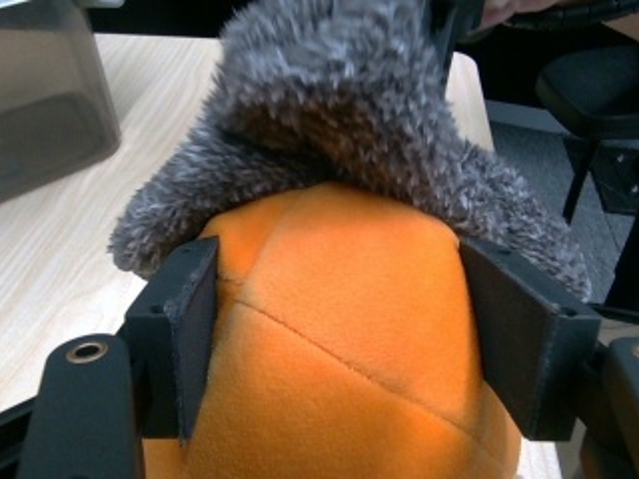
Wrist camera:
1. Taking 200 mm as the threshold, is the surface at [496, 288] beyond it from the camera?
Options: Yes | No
No
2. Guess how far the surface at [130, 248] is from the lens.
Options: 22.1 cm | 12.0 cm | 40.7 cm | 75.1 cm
12.0 cm
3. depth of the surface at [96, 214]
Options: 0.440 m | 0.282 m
0.282 m
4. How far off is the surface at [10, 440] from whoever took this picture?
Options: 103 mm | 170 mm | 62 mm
62 mm
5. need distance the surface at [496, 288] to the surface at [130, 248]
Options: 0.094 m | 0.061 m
0.094 m
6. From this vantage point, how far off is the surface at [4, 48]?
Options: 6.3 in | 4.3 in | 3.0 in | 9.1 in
9.1 in
